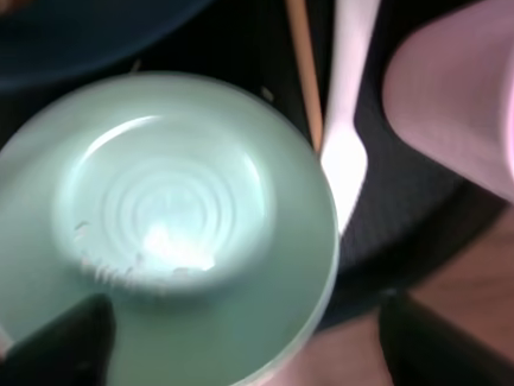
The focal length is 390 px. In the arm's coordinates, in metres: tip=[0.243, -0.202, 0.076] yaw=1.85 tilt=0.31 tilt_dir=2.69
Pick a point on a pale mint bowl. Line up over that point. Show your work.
Pale mint bowl: pixel (156, 215)
Spot straight below the gripper: (209, 214)
Gap right in the picture: about -0.022 m
Gap up in the picture: about 0.000 m
Picture right, in the arm's axes = (cos(yaw), sin(yaw)) = (cos(1.85), sin(1.85)) = (-0.276, 0.961)
Picture up, in the arm's axes = (-sin(yaw), cos(yaw)) = (-0.961, -0.276)
Move = gap right * picture right + gap up * picture up = -0.022 * (-0.276, 0.961) + 0.000 * (-0.961, -0.276) = (0.006, -0.021) m
New position = tip + move = (0.243, -0.202) + (0.006, -0.021) = (0.249, -0.223) m
Distance to move = sqrt(0.006^2 + (-0.021)^2) = 0.022 m
Lined up to begin with (within 0.02 m)? 0.022 >= 0.02, so no
